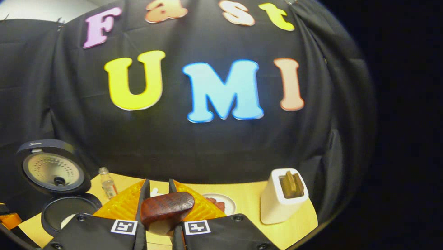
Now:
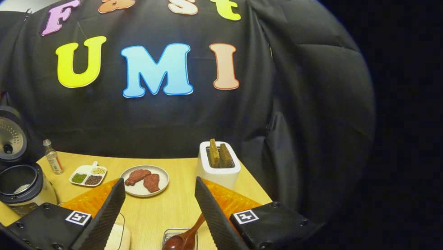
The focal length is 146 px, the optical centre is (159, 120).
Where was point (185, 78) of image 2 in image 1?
[256, 100]
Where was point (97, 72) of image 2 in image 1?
[159, 93]
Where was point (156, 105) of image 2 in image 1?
[224, 130]
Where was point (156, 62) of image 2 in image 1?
[223, 82]
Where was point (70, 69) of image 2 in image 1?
[125, 88]
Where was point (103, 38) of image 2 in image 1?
[161, 53]
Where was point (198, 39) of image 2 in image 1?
[262, 53]
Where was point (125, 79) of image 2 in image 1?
[190, 101]
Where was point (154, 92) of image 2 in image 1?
[223, 116]
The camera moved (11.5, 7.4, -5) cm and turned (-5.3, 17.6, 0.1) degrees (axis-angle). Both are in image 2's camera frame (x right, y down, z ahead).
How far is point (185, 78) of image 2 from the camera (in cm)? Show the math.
Match in image 1: (256, 100)
Lens distortion: too large to triangulate
Depth ≈ 70.2 cm
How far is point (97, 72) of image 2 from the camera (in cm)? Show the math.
Match in image 1: (159, 93)
Lens distortion: too large to triangulate
Depth ≈ 67.9 cm
